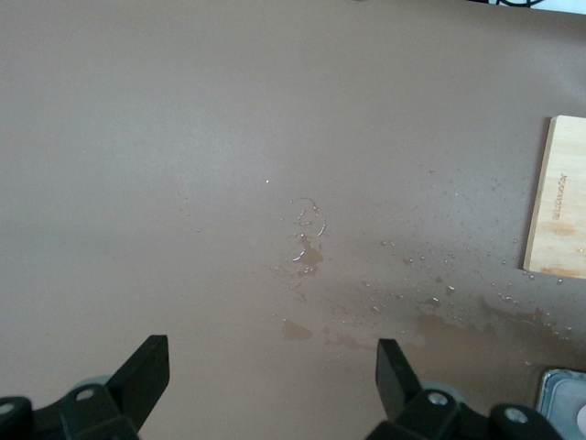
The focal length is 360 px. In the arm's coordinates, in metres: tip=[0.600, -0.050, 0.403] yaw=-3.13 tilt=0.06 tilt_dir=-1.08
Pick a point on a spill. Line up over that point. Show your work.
Spill: at (294, 332)
Where the gripper would land: (297, 254)
Offset right in the picture ≈ -0.007 m
Offset up in the picture ≈ -0.128 m
Picture right, in the arm's axes = (cos(yaw), sin(yaw)) = (cos(-3.13), sin(-3.13)) = (-1.000, -0.012)
Picture up, in the arm's axes = (-sin(yaw), cos(yaw)) = (0.012, -1.000)
Move = offset right × picture right + offset up × picture up = -0.007 × (-1.000, -0.012) + (-0.128) × (0.012, -1.000) = (0.005, 0.128) m
Goal = tip + move = (0.600, -0.050) + (0.005, 0.128) = (0.605, 0.078) m
Distance to move = √(0.005² + 0.128²) = 0.128 m
Already lined up (within 0.02 m)? 0.128 ≥ 0.02, so no
